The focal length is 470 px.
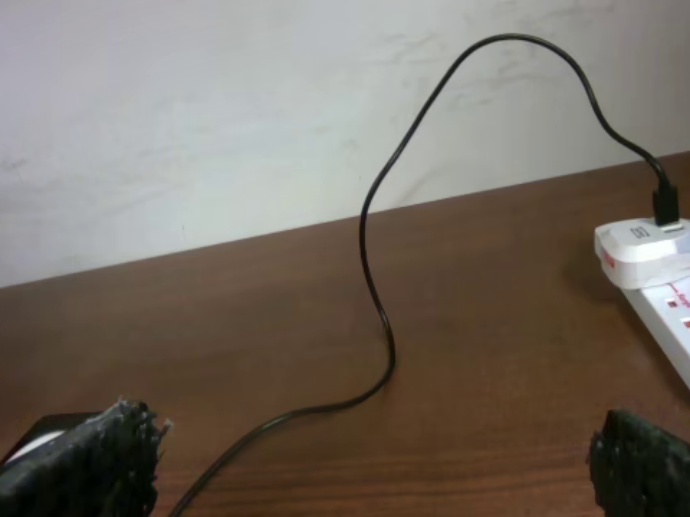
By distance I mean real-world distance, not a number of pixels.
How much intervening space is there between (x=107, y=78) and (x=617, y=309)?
2.001ft

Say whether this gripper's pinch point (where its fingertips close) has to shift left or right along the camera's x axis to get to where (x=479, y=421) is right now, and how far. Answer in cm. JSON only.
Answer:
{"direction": "right", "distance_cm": 8.0}

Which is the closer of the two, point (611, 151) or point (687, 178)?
point (687, 178)

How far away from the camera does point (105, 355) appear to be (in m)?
0.49

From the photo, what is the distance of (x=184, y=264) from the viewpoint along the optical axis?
0.65 m

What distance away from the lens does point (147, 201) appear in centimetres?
65.9

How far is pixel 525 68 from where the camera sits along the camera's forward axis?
1.717 ft

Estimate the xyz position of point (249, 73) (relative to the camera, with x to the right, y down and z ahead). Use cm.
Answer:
(-11.2, -22.0, 56.3)

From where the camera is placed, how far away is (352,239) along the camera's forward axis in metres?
0.58

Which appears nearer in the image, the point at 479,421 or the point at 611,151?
the point at 479,421

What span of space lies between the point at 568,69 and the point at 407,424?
1.465 feet

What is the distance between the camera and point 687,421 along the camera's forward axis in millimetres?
252

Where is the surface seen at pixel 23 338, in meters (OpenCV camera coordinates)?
(-0.380, 0.095, 0.581)

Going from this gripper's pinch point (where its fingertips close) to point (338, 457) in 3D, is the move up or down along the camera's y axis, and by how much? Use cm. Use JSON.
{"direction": "down", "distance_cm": 9.4}

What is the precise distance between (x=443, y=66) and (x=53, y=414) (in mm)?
528

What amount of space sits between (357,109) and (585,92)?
270 mm

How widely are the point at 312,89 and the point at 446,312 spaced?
0.32 metres

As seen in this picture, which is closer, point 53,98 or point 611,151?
point 611,151

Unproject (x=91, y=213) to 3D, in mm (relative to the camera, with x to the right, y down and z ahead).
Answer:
(-353, -63, 677)

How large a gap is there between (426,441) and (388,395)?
50 millimetres

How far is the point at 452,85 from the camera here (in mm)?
542

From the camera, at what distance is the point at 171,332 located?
1.636 feet

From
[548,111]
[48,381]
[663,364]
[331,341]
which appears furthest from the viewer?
[548,111]

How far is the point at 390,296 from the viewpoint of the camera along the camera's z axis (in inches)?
17.60

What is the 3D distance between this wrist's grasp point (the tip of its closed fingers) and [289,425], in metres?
0.26

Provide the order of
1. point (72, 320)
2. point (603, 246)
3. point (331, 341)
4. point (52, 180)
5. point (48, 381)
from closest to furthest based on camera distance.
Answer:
point (603, 246), point (331, 341), point (48, 381), point (72, 320), point (52, 180)

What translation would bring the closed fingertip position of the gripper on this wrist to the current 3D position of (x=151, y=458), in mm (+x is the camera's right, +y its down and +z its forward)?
(-46, 7, 4)
